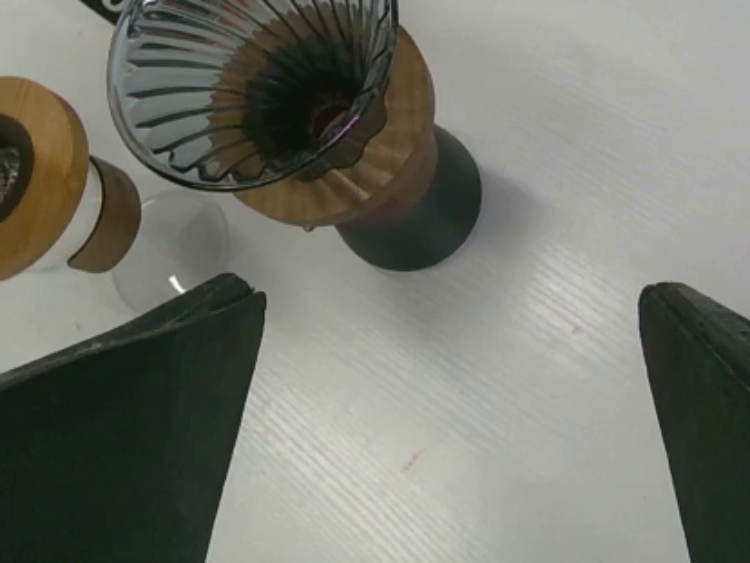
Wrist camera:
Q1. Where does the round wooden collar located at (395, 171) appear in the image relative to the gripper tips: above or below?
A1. above

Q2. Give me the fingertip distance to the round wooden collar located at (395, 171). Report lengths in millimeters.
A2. 140 mm

